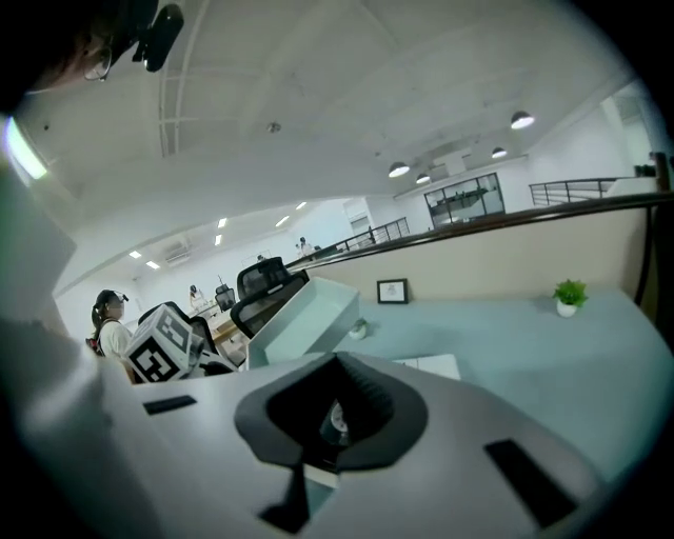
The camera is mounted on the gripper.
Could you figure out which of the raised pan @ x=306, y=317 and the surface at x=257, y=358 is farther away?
The raised pan @ x=306, y=317.
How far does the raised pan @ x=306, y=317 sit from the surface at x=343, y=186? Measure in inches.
164.4 in.
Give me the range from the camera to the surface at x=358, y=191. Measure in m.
4.206 m.
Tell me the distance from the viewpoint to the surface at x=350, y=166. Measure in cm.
386.1 cm.
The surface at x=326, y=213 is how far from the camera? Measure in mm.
5565 mm.
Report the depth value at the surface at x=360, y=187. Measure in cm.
425.6 cm.
